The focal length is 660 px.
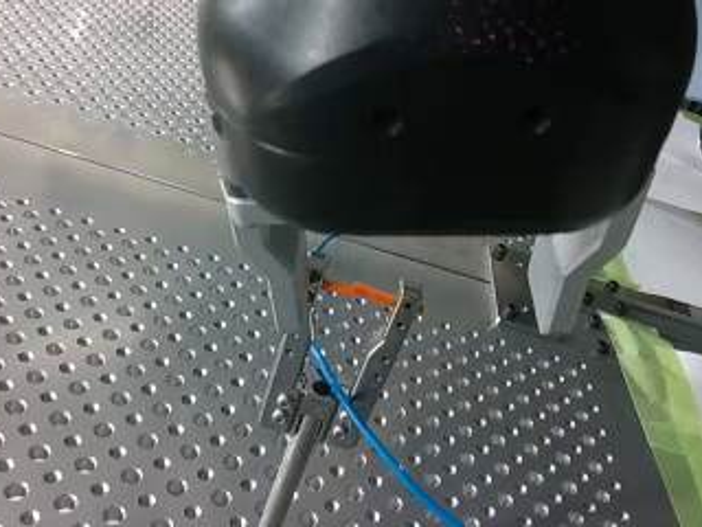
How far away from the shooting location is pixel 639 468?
15.28 inches

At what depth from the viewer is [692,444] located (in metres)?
0.420

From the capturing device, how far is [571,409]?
41.2 cm

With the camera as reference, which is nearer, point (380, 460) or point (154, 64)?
point (380, 460)

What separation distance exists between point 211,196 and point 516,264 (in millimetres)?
241

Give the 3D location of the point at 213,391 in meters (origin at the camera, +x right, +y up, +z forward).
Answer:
(-0.071, -0.067, 0.348)

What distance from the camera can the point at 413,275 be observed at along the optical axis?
484 millimetres

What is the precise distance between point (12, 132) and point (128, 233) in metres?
0.132

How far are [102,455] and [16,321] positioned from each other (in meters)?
0.094

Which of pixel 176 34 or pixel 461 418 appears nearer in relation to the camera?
pixel 461 418

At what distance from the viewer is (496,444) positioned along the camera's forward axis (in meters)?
0.370

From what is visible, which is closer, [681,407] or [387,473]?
[387,473]

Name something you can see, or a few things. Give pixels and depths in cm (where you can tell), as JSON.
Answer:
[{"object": "perforated steel bench", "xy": [66, 330], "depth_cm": 35.1}, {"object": "thin upright metal post", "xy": [281, 484], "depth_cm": 21.7}, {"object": "thin blue cable", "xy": [387, 457]}]

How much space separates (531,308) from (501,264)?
0.052m

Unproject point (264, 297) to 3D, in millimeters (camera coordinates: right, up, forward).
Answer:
(-54, -21, 415)

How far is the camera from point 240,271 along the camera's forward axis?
1.410ft

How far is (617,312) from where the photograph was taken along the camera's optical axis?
52.3 cm

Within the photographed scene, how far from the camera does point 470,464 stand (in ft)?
1.174
